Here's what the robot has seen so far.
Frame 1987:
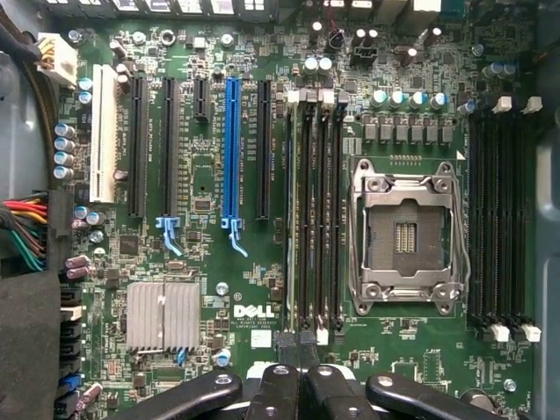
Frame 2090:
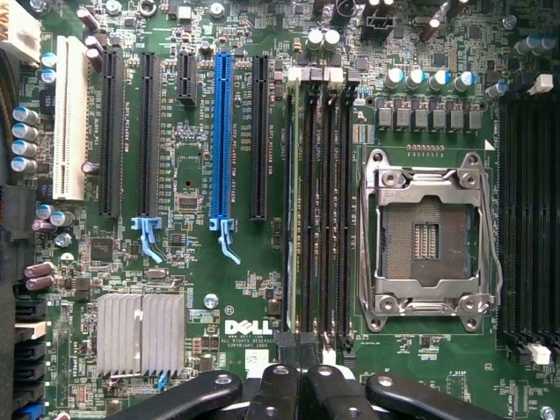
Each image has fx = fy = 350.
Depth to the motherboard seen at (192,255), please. 19.6 cm from the camera.
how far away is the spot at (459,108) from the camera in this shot Estimated at 20.3 cm.
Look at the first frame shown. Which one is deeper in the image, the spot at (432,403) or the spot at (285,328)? It would be the spot at (285,328).
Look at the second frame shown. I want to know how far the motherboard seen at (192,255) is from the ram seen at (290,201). Close to 6.3 cm.
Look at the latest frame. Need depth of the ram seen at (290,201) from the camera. Close to 19.6 cm.
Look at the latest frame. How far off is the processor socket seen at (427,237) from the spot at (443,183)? That's roughly 3.2 cm.
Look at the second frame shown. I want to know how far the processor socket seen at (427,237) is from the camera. Its depth is about 19.8 cm.
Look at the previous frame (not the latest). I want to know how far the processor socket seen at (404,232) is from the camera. Around 23.3 cm.
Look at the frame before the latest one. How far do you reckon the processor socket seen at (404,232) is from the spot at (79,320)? Looks like 22.4 cm.
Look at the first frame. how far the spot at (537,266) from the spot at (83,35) I'd say 34.6 cm.
